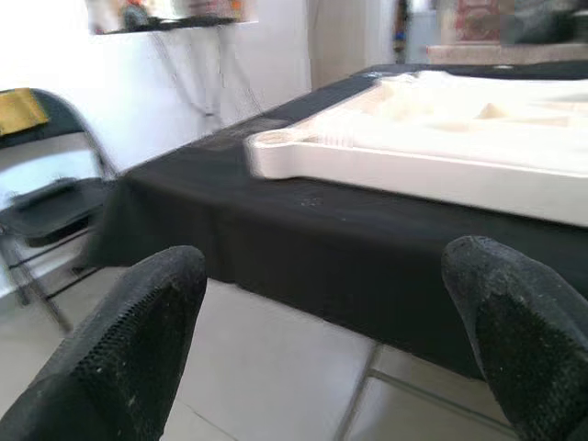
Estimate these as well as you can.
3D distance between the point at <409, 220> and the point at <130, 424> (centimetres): 26.0
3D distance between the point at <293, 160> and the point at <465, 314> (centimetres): 30.0
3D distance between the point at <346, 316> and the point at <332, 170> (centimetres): 13.9
